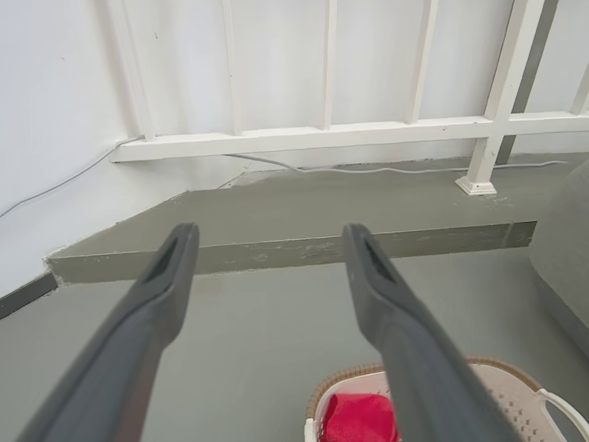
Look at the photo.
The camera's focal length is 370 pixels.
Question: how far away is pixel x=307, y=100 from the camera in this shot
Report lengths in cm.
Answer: I'd estimate 100.1 cm.

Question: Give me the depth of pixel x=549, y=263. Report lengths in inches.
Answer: Somewhere near 25.1 in.

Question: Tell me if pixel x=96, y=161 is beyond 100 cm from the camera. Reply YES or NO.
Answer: NO

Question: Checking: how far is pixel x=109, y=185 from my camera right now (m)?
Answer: Close to 0.775 m.

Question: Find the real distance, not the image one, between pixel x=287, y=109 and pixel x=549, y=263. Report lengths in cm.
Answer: They're about 68.6 cm apart.

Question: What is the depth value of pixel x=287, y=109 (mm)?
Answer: Pixel x=287, y=109 sits about 1006 mm away.

